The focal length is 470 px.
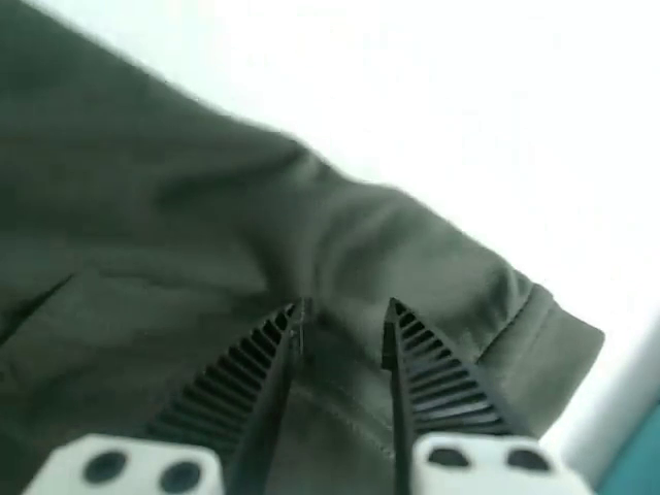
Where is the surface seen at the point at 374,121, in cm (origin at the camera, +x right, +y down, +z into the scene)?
(1.7, -4.0, 15.6)

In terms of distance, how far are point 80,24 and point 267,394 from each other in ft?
0.413

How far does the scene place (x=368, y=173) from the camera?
0.156 meters

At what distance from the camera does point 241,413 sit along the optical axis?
9.0 centimetres

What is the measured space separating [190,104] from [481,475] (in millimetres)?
119

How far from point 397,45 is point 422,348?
3.97 inches

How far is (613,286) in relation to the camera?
0.552ft

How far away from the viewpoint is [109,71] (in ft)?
0.444

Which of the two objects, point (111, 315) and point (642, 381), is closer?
point (111, 315)

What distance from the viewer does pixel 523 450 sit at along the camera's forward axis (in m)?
0.077

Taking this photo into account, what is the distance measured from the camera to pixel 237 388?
0.315 ft

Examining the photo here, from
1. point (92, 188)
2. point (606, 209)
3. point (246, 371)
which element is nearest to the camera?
point (246, 371)

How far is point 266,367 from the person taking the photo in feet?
0.344

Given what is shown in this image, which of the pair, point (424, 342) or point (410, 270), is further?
point (410, 270)

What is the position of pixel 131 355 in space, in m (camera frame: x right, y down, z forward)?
(-0.057, 0.034, 0.138)

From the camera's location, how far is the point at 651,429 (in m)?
0.162

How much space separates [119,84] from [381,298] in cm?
9.9

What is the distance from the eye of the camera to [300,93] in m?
0.152

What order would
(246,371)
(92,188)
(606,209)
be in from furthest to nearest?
(606,209)
(92,188)
(246,371)

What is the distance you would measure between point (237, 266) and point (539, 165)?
0.108 meters

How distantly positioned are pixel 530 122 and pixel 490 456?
123 mm

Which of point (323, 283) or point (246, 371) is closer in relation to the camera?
point (246, 371)

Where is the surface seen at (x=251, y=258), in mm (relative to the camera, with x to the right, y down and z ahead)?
(-22, 5, 141)
